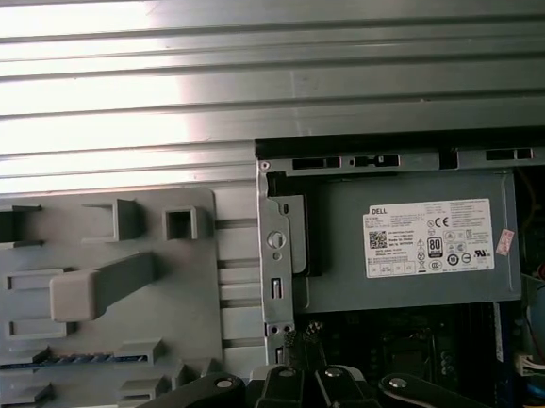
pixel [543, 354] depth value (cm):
35.8
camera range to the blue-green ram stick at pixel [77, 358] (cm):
35.6
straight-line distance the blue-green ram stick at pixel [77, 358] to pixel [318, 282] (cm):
27.3
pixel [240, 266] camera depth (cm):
37.7
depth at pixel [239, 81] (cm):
38.1
